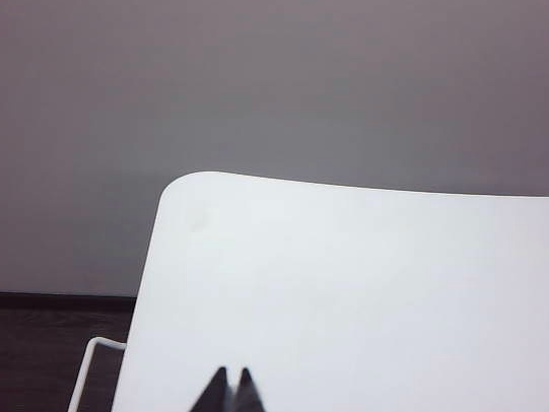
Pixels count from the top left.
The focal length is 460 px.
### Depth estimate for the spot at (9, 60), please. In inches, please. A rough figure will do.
29 in

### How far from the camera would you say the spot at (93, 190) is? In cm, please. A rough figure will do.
91 cm

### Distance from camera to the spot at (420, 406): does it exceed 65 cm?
no

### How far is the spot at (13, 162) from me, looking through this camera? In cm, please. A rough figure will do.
87 cm

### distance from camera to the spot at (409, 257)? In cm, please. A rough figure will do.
41 cm

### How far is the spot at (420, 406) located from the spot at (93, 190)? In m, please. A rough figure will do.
0.77 m

